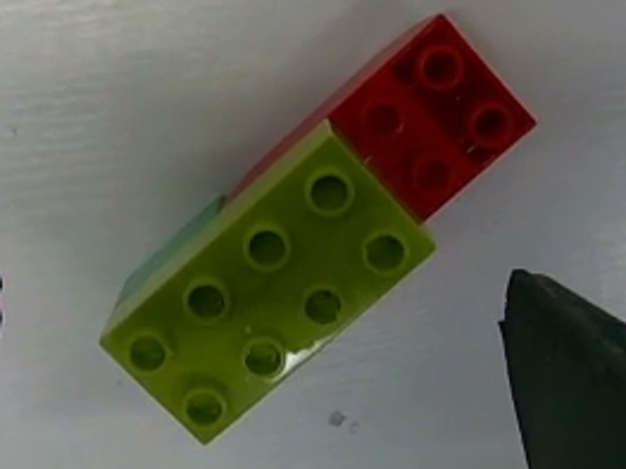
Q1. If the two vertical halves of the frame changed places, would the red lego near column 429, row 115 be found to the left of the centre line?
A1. yes

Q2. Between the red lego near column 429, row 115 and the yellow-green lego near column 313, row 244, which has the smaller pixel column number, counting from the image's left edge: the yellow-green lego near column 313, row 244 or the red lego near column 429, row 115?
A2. the yellow-green lego

